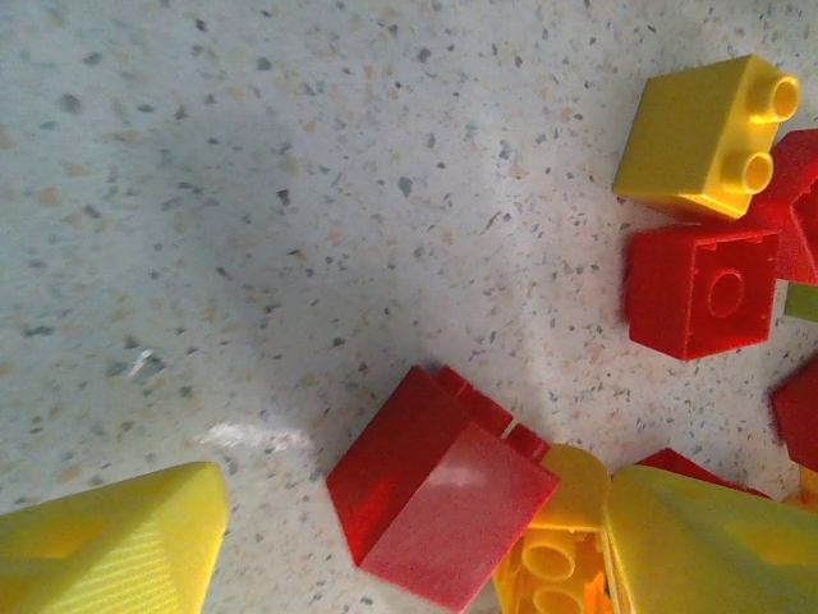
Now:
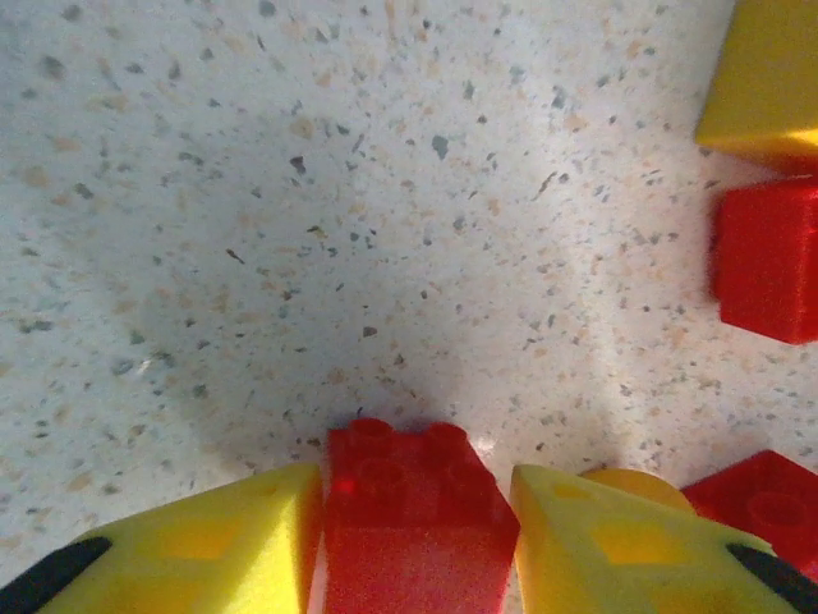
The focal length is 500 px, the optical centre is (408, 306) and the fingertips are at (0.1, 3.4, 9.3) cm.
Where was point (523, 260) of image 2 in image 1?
[471, 284]
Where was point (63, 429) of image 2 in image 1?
[56, 424]
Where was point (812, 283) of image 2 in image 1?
[696, 312]
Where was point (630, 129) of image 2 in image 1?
[561, 178]
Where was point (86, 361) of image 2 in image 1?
[83, 363]
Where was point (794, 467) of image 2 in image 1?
[686, 462]
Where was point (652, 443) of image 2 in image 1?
[574, 442]
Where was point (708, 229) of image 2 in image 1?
[622, 263]
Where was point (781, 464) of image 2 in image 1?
[679, 460]
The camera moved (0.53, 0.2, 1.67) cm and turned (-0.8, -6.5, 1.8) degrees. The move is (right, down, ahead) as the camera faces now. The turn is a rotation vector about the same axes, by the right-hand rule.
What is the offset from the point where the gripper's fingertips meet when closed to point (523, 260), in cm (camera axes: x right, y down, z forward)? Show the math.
Match in image 1: (471, 284)
Lens distortion: small
Corrected for the turn = (471, 284) rotated by (0.8, 6.5, -1.8) degrees = (529, 274)
Shift in y = 274 - 260 = 14 px
Pixels from centre = 274 - 306 = -32 px
Depth = (focal length × move down - pixels from centre × move ahead) / shift = (500 × 0.2 - (-32) × 1.67) / 14 = (100 - (-53.44)) / 14 = 153.44 / 14 = 11.0 cm
Right of the camera = (x - centre x) × depth / focal length = (523 - 408) × 11.0 / 500 = 2.5 cm
Down from the camera = (y - centre y) × depth / focal length = (260 - 306) × 11.0 / 500 = -1.0 cm
From the fingertips = (right, down, depth) - fingertips = (2.5, -1.0, 11.0) - (0.1, 3.4, 9.3) = (2.4, -4.4, 1.7) cm
Between the fingers? no
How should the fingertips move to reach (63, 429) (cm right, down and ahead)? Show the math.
Match in image 1: (56, 424)
Lens distortion: small
Corrected for the turn = (56, 424) rotated by (0.8, 6.5, -1.8) degrees = (139, 418)
Shift in x = 139 - 63 = 76 px
Pixels from centre = 139 - 408 = -269 px
Depth = (focal length × move right - pixels from centre × move ahead) / shift = (500 × 0.53 - (-269) × 1.67) / 76 = (265 - (-449.23)) / 76 = 714.23 / 76 = 9.4 cm
Right of the camera = (x - centre x) × depth / focal length = (63 - 408) × 9.4 / 500 = -6.5 cm
Down from the camera = (y - centre y) × depth / focal length = (429 - 306) × 9.4 / 500 = 2.3 cm
From the fingertips = (right, down, depth) - fingertips = (-6.5, 2.3, 9.4) - (0.1, 3.4, 9.3) = (-6.6, -1.1, 0.1) cm
Between the fingers? no
